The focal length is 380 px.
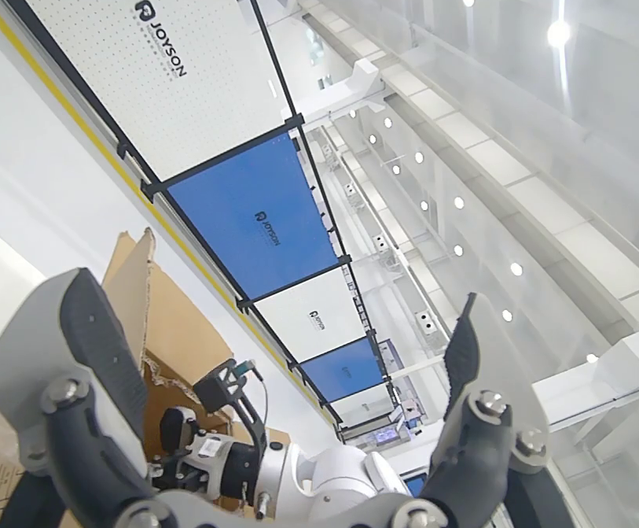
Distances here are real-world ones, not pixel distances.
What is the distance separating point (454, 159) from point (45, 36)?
692.2 centimetres

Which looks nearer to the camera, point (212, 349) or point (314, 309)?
point (212, 349)

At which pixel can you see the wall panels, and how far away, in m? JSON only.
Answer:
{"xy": [151, 44], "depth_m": 1.941}

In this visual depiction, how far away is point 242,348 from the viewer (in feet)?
10.417

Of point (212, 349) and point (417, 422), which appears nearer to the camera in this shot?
point (212, 349)

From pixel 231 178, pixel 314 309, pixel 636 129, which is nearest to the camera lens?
pixel 231 178

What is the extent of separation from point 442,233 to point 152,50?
7222 millimetres

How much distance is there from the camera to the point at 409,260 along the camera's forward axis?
8.150m

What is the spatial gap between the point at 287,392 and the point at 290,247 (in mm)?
1718

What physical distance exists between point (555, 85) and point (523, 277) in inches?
115.08

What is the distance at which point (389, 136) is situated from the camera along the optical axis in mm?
8715

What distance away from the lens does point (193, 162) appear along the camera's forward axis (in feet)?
8.105

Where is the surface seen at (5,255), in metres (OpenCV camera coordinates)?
(-0.418, -0.013, 0.453)

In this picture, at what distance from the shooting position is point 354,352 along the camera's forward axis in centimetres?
455.3

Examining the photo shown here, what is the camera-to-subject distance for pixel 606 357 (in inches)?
196.44

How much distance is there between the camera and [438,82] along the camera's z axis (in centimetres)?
743.0

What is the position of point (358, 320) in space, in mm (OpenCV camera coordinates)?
(434, 622, 4173)

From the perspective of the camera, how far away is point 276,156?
260.4 cm
